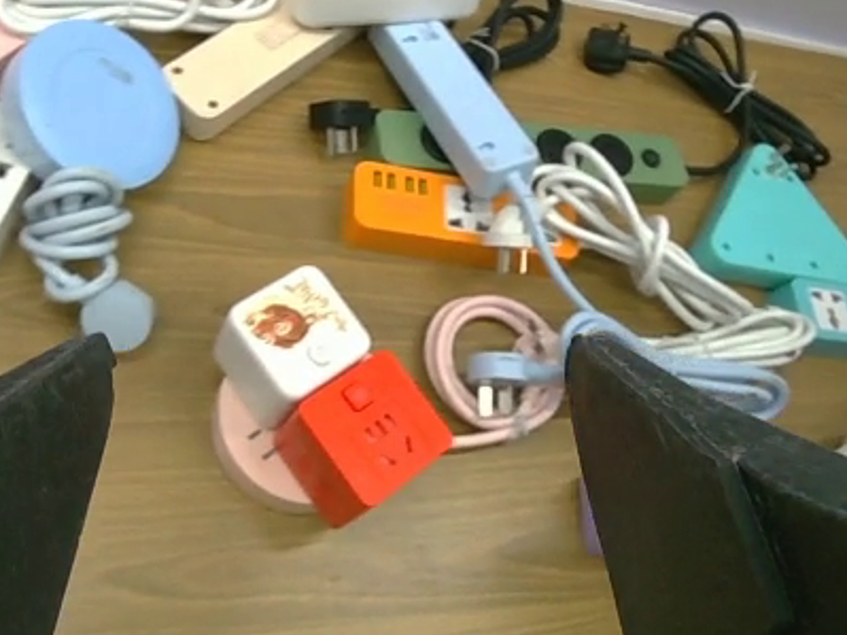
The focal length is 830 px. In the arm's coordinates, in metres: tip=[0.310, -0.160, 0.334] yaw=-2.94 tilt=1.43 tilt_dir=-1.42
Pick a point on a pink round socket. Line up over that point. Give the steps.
Pink round socket: at (247, 455)
Spot straight below the gripper: (156, 602)
Error right in the picture: about 0.034 m
Error up in the picture: about 0.068 m
Picture right, in the arm's axes = (cos(yaw), sin(yaw)) = (cos(-2.94), sin(-2.94)) = (-0.980, -0.200)
Picture up, in the arm's axes = (-sin(yaw), cos(yaw)) = (0.200, -0.980)
Move = error right * picture right + error up * picture up = 0.034 * (-0.980, -0.200) + 0.068 * (0.200, -0.980) = (-0.020, -0.073) m
New position = tip + move = (0.310, -0.160) + (-0.020, -0.073) = (0.290, -0.233) m
Distance to move = sqrt((-0.020)^2 + (-0.073)^2) = 0.076 m
Already lined up (within 0.02 m)? 0.076 >= 0.02, so no
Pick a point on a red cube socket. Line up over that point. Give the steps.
Red cube socket: at (364, 434)
Spot straight below the gripper: (156, 602)
Error right in the picture: about 0.080 m
Error up in the picture: about 0.066 m
Picture right, in the arm's axes = (cos(yaw), sin(yaw)) = (cos(-2.94), sin(-2.94)) = (-0.980, -0.200)
Picture up, in the arm's axes = (-sin(yaw), cos(yaw)) = (0.200, -0.980)
Move = error right * picture right + error up * picture up = 0.080 * (-0.980, -0.200) + 0.066 * (0.200, -0.980) = (-0.065, -0.081) m
New position = tip + move = (0.310, -0.160) + (-0.065, -0.081) = (0.245, -0.241) m
Distance to move = sqrt((-0.065)^2 + (-0.081)^2) = 0.104 m
Already lined up (within 0.02 m)? 0.104 >= 0.02, so no
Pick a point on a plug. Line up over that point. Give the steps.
Plug: at (340, 119)
Spot straight below the gripper: (156, 602)
Error right in the picture: about 0.078 m
Error up in the picture: about 0.293 m
Picture right, in the arm's axes = (cos(yaw), sin(yaw)) = (cos(-2.94), sin(-2.94)) = (-0.980, -0.200)
Picture up, in the arm's axes = (-sin(yaw), cos(yaw)) = (0.200, -0.980)
Move = error right * picture right + error up * picture up = 0.078 * (-0.980, -0.200) + 0.293 * (0.200, -0.980) = (-0.018, -0.303) m
New position = tip + move = (0.310, -0.160) + (-0.018, -0.303) = (0.292, -0.463) m
Distance to move = sqrt((-0.018)^2 + (-0.303)^2) = 0.304 m
Already lined up (within 0.02 m)? 0.304 >= 0.02, so no
